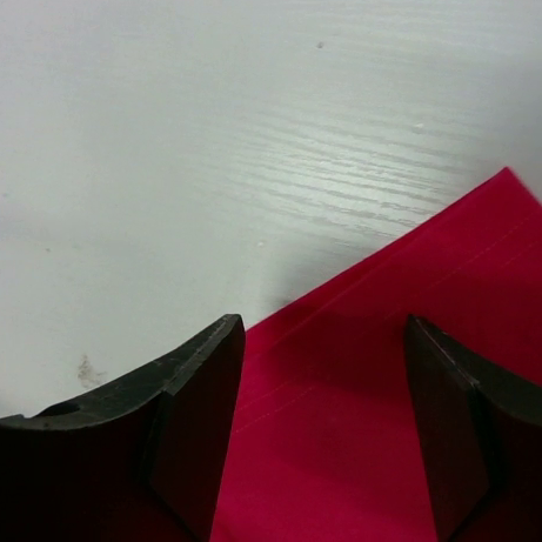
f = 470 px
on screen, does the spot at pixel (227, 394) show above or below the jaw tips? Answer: below
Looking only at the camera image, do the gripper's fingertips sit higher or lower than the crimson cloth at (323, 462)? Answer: higher
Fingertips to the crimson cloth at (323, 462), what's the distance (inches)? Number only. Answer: 2.1
